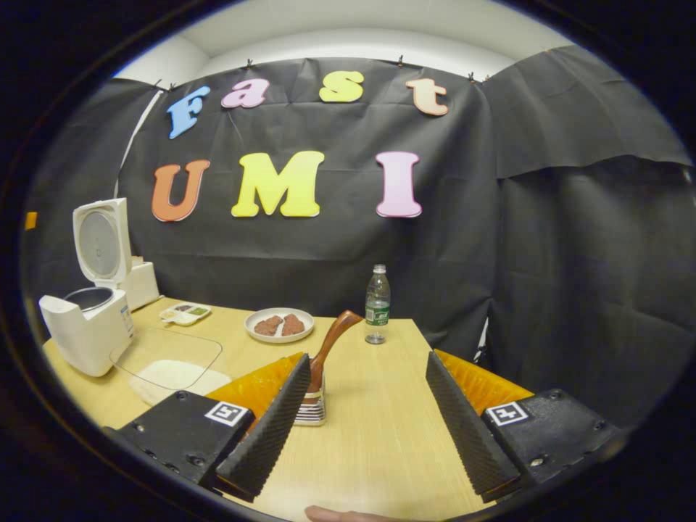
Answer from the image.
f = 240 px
Prompt: Along the viewing direction, how far away is the wooden table at <373, 434>, in m?
Response: 0.253

Prompt: Which of these is closer to the viewer: the plastic bottle at <377, 293> or the holder at <312, 407>?
Response: holder

Prompt: camera distance: the surface at <350, 377> less than the surface at <278, 293>? Write 1 for yes and 0 for no.
Response: 1

Prompt: In the actual world, the small divided dish at <185, 313> is how far from the plastic bottle at <377, 293>, in m?
Response: 0.644

Prompt: What's nearer the camera in this picture, the surface at <528, 287> or the surface at <502, 275>?
Response: surface at <528, 287>

Prompt: how far apart the holder at <312, 407> and the surface at <460, 412>
(Unit: m)
Response: 0.287

